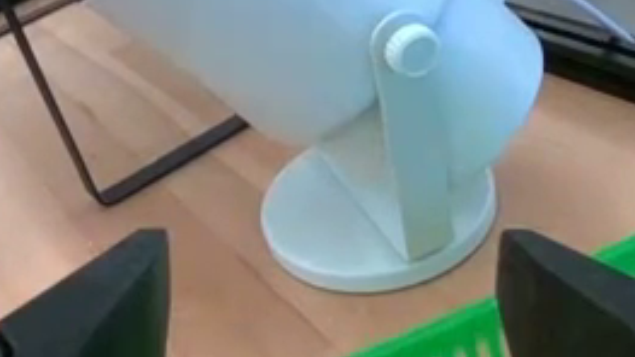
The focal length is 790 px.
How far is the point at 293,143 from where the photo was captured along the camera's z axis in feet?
0.958

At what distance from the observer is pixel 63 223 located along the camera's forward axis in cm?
40.2

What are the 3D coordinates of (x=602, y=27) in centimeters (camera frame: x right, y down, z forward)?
(14.8, -7.9, 41.4)

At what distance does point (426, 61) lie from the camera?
24.4cm

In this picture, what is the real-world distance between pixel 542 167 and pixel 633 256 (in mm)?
128

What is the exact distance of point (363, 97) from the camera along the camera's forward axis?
0.259 meters

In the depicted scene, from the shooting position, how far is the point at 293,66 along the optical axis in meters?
0.253

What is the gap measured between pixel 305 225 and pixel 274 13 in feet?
0.416

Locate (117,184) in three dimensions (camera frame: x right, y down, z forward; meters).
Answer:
(-0.107, 0.003, 0.414)

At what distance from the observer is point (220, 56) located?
25.7 cm

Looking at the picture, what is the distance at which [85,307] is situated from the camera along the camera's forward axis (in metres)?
0.079

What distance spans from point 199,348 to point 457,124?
0.135m

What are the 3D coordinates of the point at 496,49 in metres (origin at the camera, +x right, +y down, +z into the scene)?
(0.061, -0.045, 0.272)

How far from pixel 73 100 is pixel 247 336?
0.266 meters

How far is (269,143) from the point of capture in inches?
16.62

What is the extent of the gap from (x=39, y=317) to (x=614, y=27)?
15.22 inches

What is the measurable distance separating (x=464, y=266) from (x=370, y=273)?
3.8 centimetres

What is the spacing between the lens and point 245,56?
25.3cm
